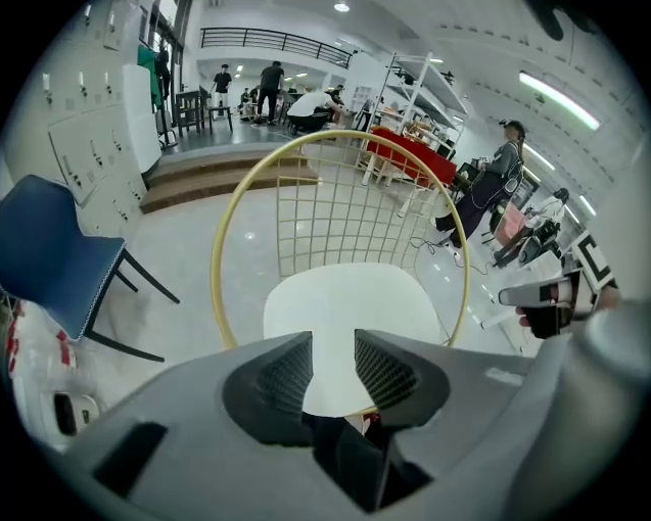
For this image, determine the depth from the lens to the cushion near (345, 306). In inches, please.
12 inches
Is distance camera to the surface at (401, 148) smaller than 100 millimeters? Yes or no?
No
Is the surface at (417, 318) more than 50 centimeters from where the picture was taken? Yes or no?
No
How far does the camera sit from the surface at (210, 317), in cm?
61 centimeters
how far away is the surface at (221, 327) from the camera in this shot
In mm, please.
158 millimeters
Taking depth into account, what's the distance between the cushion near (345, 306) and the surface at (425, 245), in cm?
142 centimeters
